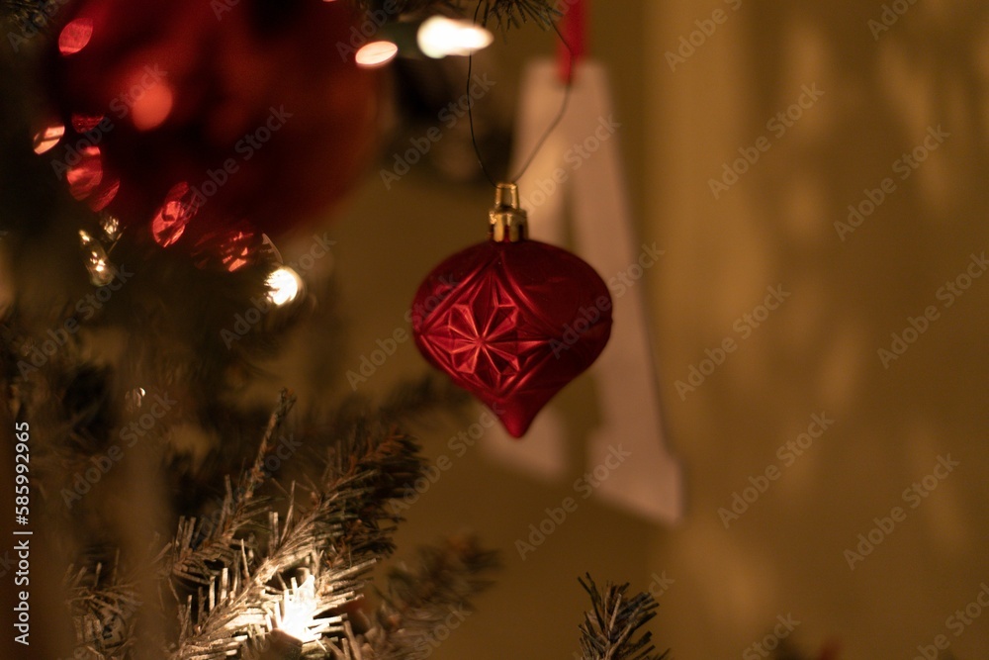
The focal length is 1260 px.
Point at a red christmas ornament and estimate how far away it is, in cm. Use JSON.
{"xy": [511, 317], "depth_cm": 37.0}
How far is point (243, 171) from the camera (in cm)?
33.6
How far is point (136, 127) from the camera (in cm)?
32.4
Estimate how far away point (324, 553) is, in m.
0.36
